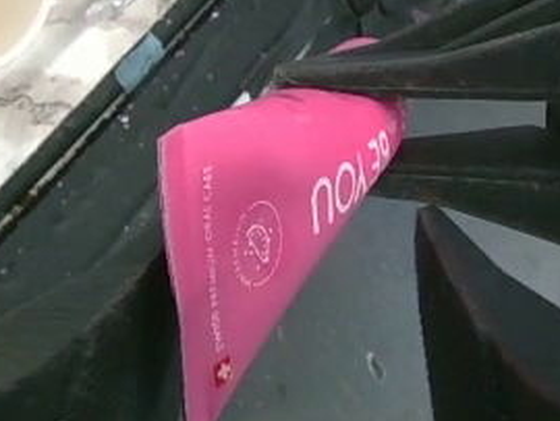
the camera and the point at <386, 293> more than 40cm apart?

yep

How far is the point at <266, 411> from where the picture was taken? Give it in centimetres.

49.7cm

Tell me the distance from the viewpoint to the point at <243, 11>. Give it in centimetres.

48.6cm

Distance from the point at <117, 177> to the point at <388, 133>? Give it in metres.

0.268m

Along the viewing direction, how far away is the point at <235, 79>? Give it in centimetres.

48.1cm

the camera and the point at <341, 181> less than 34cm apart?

yep

